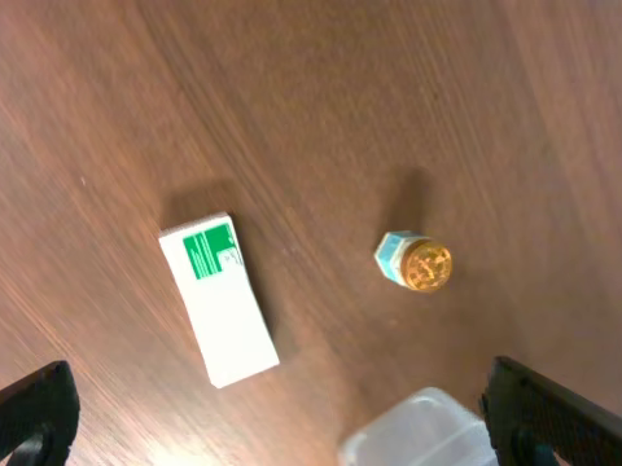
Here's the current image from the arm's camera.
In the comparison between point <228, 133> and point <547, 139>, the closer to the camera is point <228, 133>.
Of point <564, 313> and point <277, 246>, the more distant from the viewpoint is point <564, 313>.
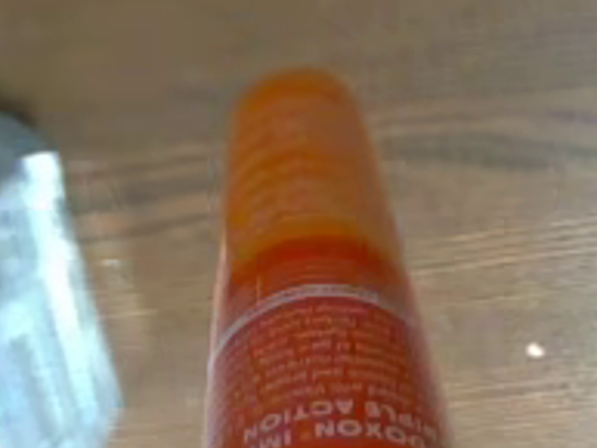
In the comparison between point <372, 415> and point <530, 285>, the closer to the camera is point <372, 415>.
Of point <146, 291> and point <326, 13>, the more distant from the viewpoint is point <146, 291>.
